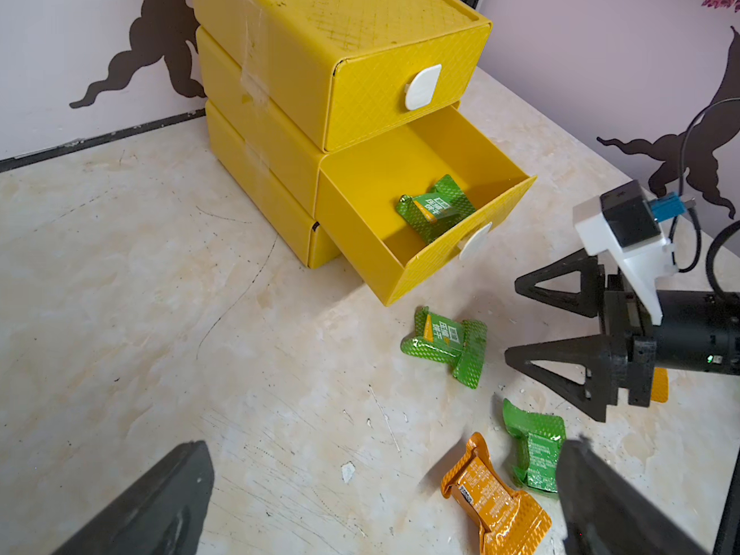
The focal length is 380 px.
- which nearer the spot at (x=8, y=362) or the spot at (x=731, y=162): the spot at (x=8, y=362)
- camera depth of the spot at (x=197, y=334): 13.8 inches
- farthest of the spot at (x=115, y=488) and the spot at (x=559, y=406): the spot at (x=559, y=406)
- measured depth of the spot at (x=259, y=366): 13.7 inches
